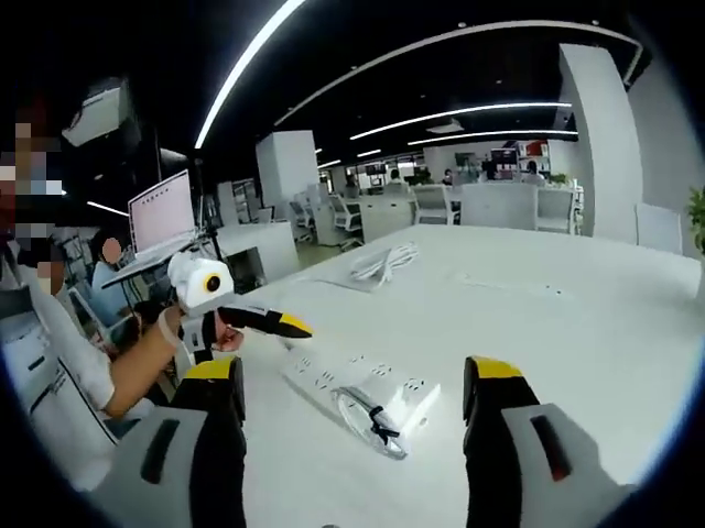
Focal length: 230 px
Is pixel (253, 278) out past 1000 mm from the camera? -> Yes.
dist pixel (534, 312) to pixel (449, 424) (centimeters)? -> ~26.9 cm.
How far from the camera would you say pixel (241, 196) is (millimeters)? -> ~5457 mm.
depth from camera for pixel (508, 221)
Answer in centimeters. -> ~102.4 cm.
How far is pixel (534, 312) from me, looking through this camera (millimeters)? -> ~315 mm.
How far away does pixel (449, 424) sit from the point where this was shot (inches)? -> ~7.3 in.
